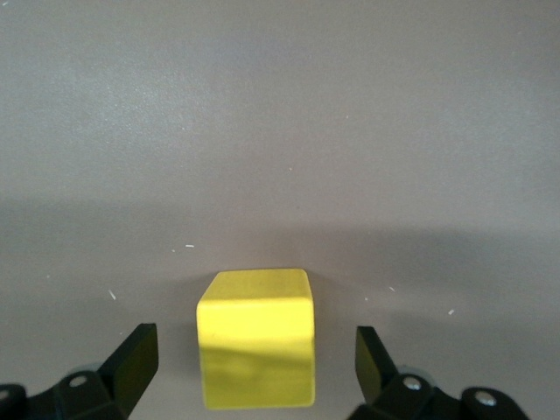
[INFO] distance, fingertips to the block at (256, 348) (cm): 1.8
